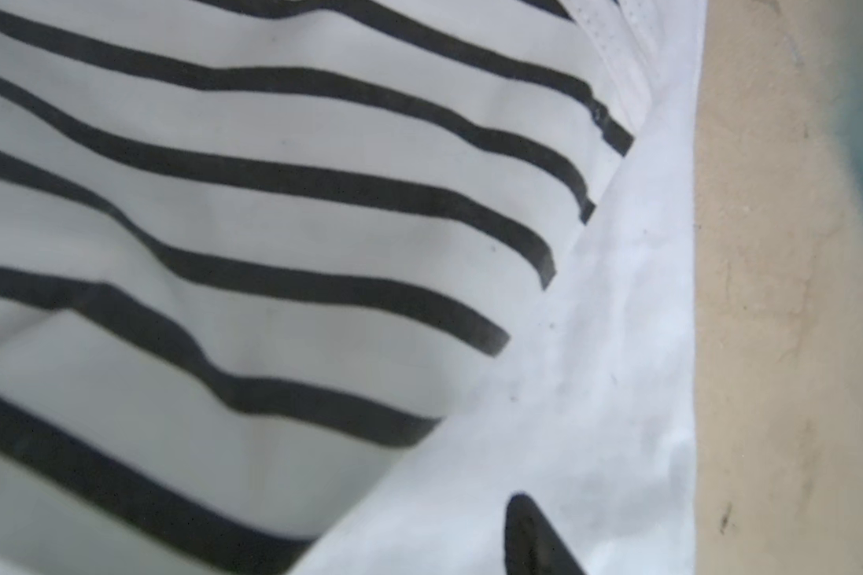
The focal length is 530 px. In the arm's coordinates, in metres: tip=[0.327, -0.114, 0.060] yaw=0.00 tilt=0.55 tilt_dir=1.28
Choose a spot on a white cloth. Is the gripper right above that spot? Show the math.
White cloth: pixel (601, 414)
Going straight down, the gripper lands at: (363, 432)
Gap right in the picture: about 0.061 m
Gap up in the picture: about 0.004 m
Picture right, in the arm's axes = (cos(yaw), sin(yaw)) = (cos(0.00), sin(0.00)) = (1.000, 0.000)
Picture up, in the arm's axes = (-sin(yaw), cos(yaw)) = (0.000, 1.000)
Move = gap right * picture right + gap up * picture up = 0.061 * (1.000, 0.000) + 0.004 * (0.000, 1.000) = (0.061, 0.004) m
Target = tip + move = (0.327, -0.114) + (0.061, 0.004) = (0.388, -0.110) m
Length of the move = sqrt(0.061^2 + 0.004^2) = 0.061 m
Lined up (within 0.02 m)? 0.061 >= 0.02, so no
